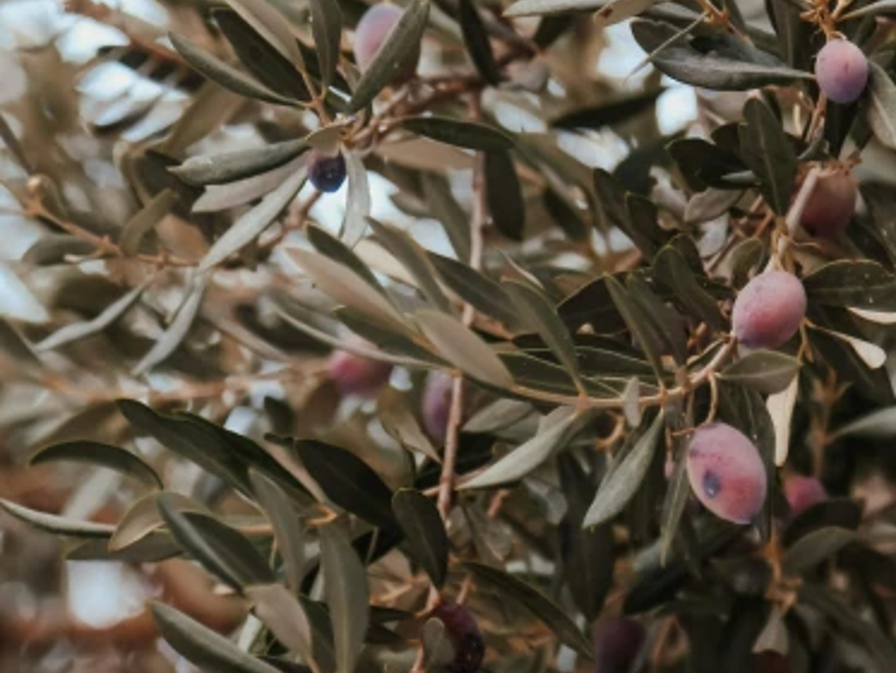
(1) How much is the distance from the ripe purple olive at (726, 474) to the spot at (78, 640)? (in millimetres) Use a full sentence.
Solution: The actual distance between the ripe purple olive at (726, 474) and the spot at (78, 640) is close to 534mm.
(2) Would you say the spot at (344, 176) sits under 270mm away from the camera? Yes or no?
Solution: No.
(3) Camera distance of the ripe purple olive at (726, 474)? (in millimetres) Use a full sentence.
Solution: From where the picture was taken, the ripe purple olive at (726, 474) is about 551mm away.
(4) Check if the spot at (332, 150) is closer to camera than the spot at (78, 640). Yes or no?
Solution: Yes.
